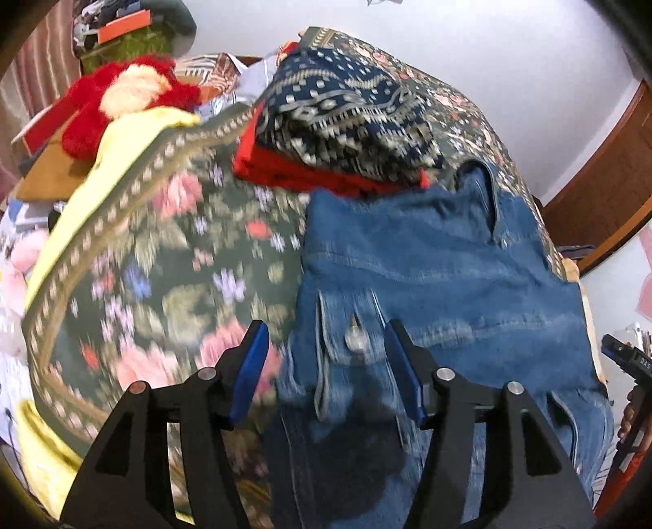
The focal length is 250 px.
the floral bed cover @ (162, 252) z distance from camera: 17 cm
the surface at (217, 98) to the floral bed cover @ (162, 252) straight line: 49 cm
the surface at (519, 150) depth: 136 cm
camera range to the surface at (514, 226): 30 cm
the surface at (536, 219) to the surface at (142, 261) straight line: 68 cm
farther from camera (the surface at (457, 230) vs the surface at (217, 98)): the surface at (217, 98)
